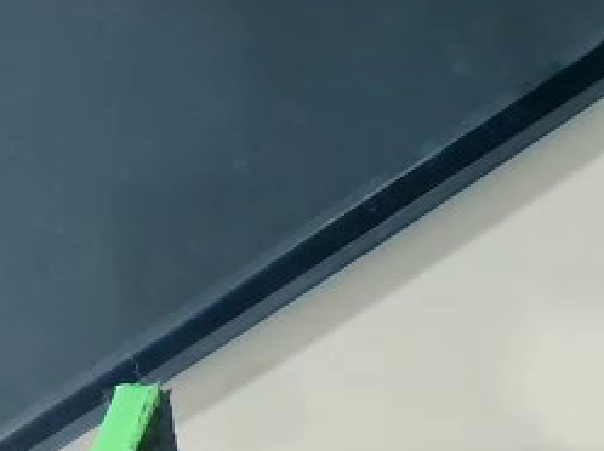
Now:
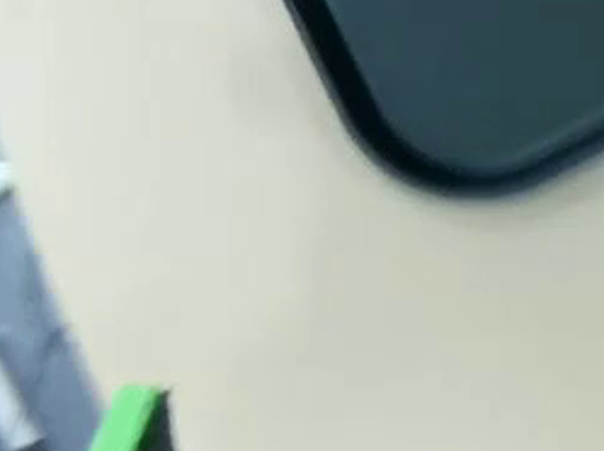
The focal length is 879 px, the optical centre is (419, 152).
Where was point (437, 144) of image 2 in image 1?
out of view
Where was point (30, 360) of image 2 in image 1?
out of view
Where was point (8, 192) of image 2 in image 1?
out of view
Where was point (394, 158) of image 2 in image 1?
out of view
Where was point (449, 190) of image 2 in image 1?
out of view
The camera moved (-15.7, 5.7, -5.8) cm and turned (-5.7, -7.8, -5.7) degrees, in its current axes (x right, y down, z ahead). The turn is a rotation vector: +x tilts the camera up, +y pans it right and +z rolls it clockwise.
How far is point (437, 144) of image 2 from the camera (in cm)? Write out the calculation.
Match in image 1: out of view, so can't triangulate
Depth ~ 34.7 cm
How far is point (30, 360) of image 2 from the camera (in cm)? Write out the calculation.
Match in image 1: out of view, so can't triangulate
Depth ~ 134.2 cm
